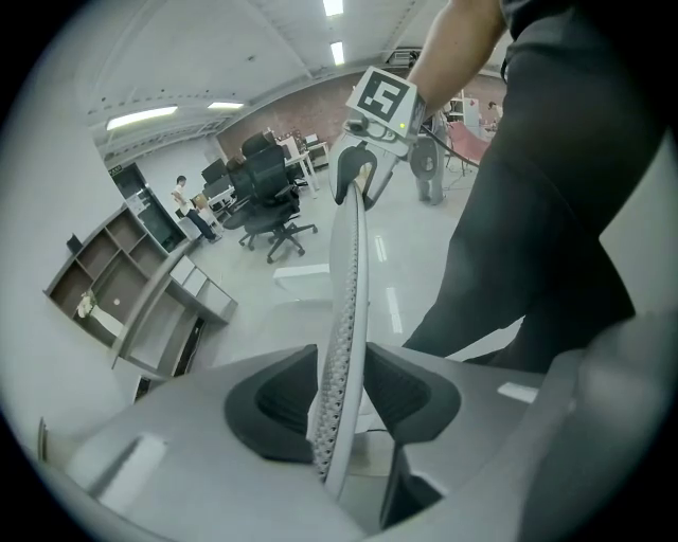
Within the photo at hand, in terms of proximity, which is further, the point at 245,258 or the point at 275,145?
the point at 245,258

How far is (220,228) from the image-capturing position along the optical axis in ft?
10.49

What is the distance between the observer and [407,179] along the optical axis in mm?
2369

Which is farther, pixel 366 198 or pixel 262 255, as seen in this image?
pixel 262 255

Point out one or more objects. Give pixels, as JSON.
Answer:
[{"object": "mesh backrest", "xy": [346, 285]}]

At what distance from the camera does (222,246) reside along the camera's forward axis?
2581 millimetres

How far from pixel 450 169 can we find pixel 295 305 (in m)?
3.40

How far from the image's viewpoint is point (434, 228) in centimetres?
142.2

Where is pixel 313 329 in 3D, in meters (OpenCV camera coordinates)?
(-0.180, 0.419, 1.061)

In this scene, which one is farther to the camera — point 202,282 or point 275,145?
point 275,145

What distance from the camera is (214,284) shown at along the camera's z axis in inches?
47.61

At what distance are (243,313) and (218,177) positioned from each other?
293.9 centimetres

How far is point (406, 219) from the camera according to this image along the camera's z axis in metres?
1.62

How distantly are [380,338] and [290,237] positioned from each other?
4.566 feet

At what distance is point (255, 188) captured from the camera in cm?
161.8

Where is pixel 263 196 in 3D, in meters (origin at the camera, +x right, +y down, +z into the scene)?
(-0.872, -0.846, 1.647)

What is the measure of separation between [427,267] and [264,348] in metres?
1.38

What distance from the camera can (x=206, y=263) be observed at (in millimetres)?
2375
